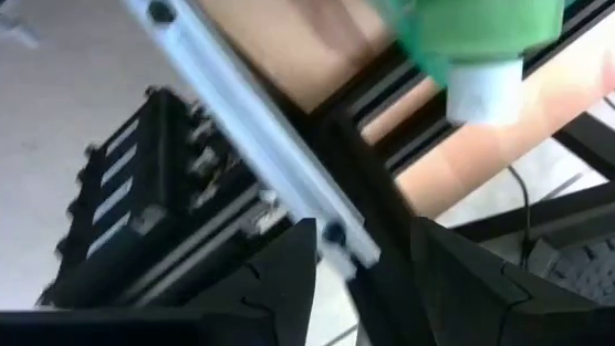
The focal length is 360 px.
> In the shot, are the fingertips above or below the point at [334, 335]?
above
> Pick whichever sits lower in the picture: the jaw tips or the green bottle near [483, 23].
the jaw tips
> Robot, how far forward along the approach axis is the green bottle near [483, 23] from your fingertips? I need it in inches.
1.3 inches
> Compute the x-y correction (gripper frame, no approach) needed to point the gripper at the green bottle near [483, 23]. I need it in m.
0.038 meters to the right / 0.061 meters up
